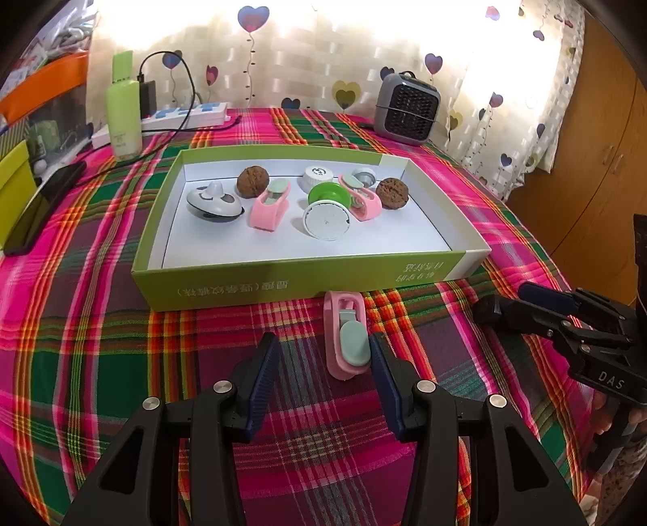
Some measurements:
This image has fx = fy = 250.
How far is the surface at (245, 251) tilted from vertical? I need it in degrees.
89
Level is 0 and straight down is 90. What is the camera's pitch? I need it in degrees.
46
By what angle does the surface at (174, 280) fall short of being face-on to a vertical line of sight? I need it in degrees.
89
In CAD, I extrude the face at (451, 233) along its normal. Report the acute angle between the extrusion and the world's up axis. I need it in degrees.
89
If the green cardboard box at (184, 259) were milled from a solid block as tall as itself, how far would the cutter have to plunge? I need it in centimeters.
3.5
